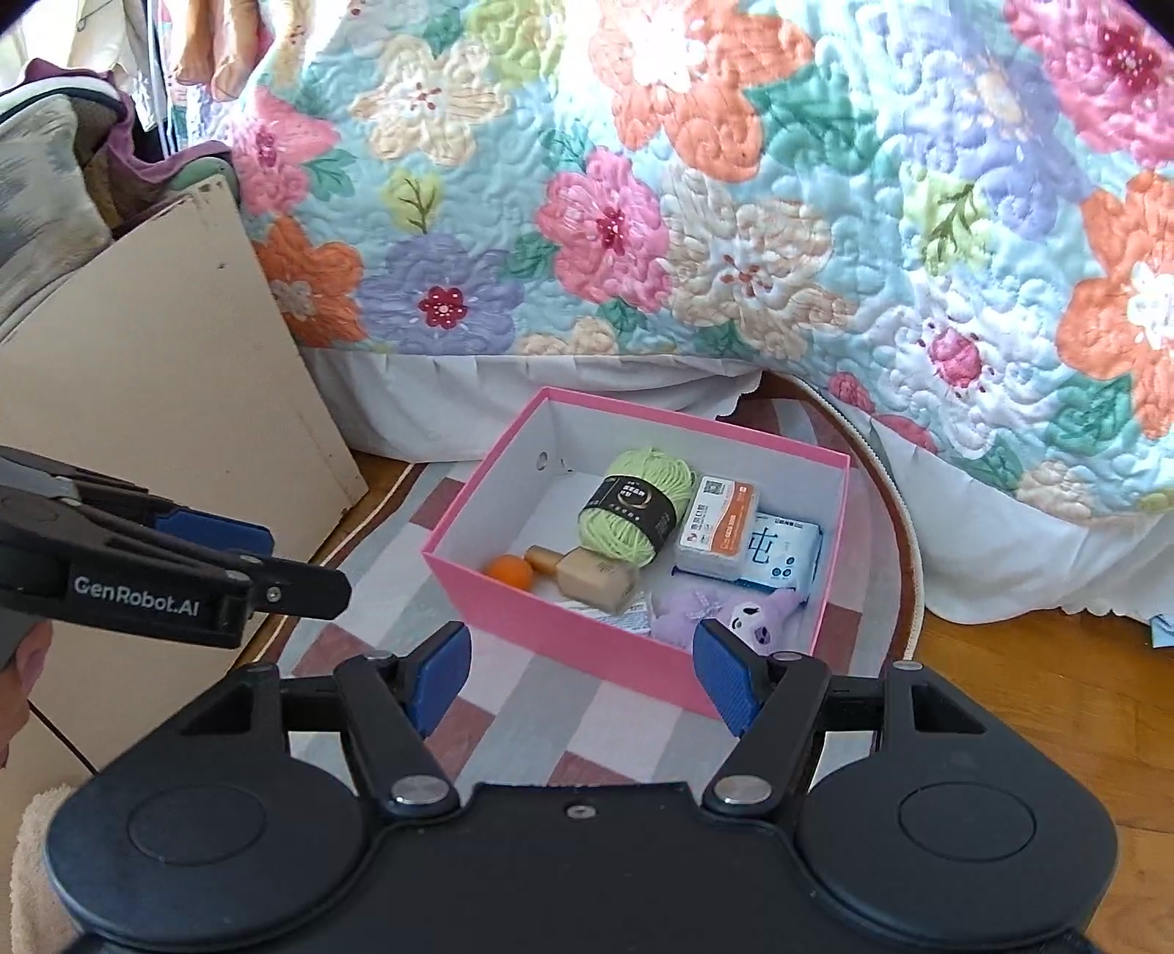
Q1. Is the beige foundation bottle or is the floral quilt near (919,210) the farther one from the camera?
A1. The beige foundation bottle.

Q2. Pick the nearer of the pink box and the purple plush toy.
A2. The purple plush toy.

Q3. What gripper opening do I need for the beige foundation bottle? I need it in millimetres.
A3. 41 mm.

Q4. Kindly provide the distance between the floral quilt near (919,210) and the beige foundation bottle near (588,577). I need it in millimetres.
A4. 347 mm.

